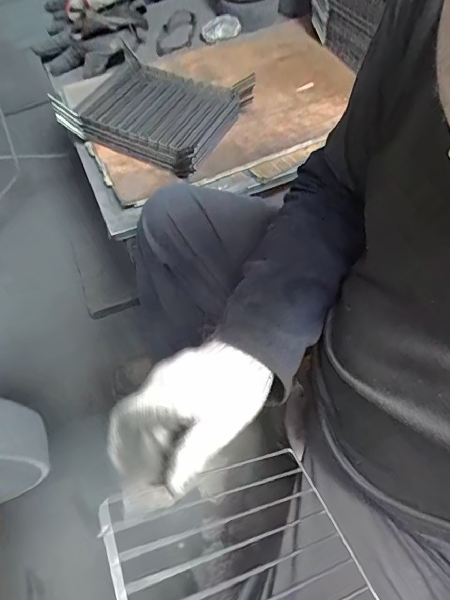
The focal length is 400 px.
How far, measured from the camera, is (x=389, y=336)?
12.96 inches

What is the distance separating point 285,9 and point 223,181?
591 mm

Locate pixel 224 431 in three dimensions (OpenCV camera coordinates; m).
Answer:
(-0.001, 0.106, 0.324)

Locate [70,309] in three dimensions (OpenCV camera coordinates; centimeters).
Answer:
(-54.1, 3.2, 140.9)

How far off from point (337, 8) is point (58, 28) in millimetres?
599

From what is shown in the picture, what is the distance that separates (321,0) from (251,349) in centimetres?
87.8

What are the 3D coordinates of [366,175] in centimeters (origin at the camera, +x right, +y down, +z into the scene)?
(12.6, -11.1, 36.4)

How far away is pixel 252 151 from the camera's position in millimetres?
748

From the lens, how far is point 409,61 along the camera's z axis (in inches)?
11.22

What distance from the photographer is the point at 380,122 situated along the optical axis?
339 millimetres

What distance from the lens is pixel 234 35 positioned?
96.3 centimetres

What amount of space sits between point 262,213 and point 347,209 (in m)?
0.258

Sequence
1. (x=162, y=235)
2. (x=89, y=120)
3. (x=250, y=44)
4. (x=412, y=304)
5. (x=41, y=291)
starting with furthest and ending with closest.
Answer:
(x=41, y=291), (x=250, y=44), (x=89, y=120), (x=162, y=235), (x=412, y=304)

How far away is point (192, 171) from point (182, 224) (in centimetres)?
12.5

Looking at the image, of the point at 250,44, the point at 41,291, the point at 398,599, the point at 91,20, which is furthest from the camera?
the point at 41,291

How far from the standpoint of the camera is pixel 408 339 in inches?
12.13

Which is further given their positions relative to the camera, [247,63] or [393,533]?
[247,63]

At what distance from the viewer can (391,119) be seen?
32.4cm

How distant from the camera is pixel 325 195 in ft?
1.406

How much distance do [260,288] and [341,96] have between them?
2.129 ft

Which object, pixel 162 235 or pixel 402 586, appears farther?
pixel 162 235

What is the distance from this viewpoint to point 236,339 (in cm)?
34.8

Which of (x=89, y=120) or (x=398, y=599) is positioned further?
(x=89, y=120)
